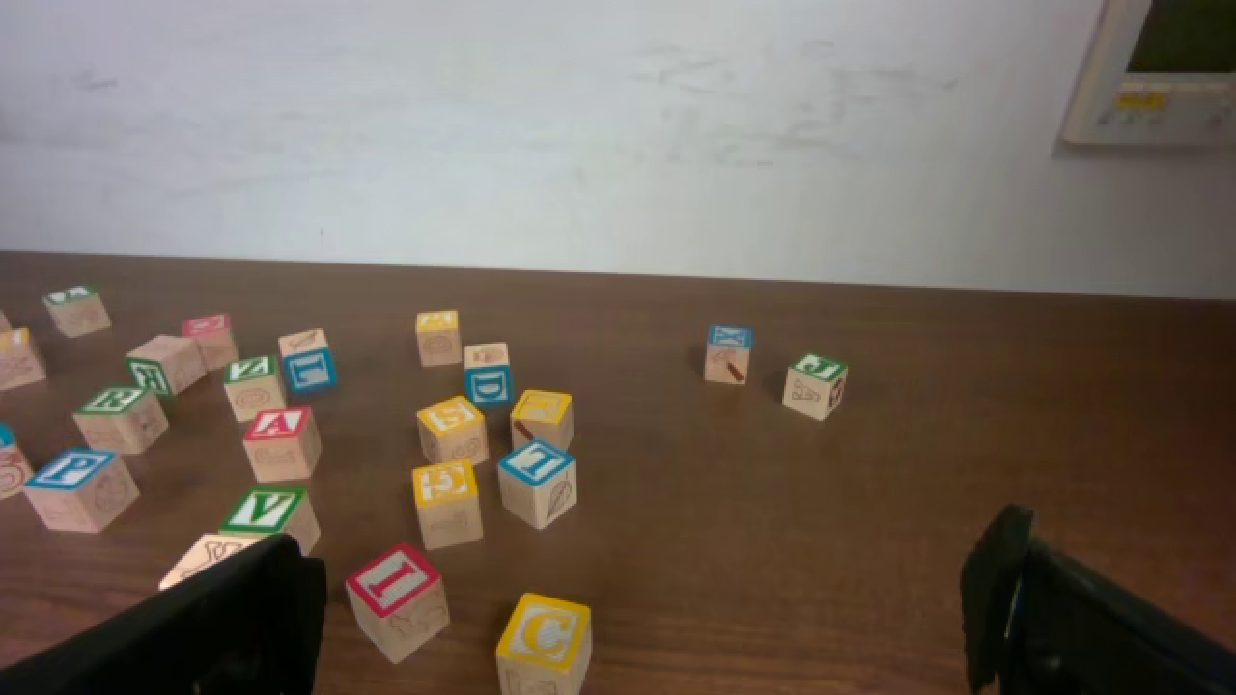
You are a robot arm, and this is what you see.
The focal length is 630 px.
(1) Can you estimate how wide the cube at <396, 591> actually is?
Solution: Around 40mm.
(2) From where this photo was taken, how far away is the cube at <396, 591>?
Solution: Around 260mm.
